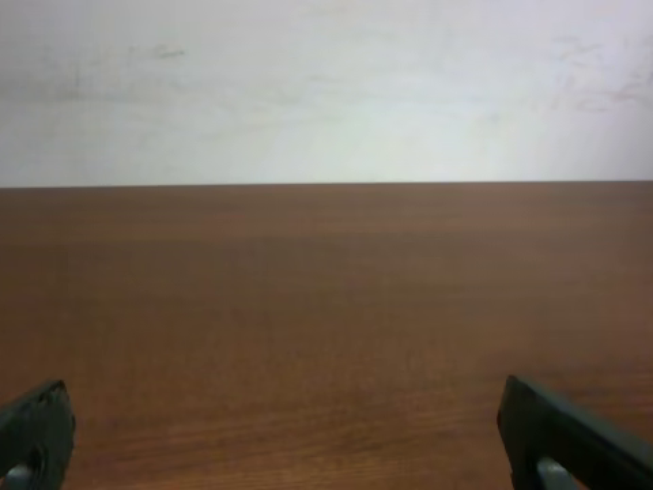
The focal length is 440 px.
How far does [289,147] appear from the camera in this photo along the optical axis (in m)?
0.610

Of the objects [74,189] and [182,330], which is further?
[74,189]

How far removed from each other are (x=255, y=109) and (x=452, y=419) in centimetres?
43.8

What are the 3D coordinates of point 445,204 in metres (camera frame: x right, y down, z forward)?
(0.162, -0.055, 0.623)

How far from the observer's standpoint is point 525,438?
3.50 inches

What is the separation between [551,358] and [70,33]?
1.960 feet

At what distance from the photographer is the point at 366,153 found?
0.639m

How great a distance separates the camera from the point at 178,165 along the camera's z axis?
23.15 inches

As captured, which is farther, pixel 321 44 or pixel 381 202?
pixel 381 202

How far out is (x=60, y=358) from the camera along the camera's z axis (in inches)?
12.49

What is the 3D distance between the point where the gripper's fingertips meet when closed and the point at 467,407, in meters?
0.263

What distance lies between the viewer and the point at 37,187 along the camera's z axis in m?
0.560

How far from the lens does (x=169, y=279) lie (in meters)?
0.415

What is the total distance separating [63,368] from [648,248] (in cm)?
63.9

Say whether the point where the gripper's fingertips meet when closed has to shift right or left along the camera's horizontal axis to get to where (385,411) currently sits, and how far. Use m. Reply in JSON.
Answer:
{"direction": "right", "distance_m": 0.049}

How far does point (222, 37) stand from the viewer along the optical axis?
0.525 metres

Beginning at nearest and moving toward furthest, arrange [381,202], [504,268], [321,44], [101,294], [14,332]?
1. [14,332]
2. [101,294]
3. [504,268]
4. [321,44]
5. [381,202]

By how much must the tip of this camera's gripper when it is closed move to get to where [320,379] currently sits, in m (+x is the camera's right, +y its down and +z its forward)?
(0.004, 0.065, 0.233)

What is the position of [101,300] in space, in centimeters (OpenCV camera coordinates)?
(-20.2, 4.9, 37.9)

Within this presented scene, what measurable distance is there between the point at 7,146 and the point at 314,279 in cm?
43.3

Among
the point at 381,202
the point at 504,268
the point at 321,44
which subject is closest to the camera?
the point at 504,268

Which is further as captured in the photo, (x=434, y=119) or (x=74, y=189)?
(x=434, y=119)

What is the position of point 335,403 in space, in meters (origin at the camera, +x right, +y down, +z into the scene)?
(0.006, 0.111, 0.311)

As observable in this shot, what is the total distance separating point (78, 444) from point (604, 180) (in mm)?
816

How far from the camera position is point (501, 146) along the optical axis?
683 mm

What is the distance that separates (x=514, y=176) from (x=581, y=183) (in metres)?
0.121

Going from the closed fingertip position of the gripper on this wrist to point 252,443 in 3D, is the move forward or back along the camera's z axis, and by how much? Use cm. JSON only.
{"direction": "forward", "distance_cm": 18.1}
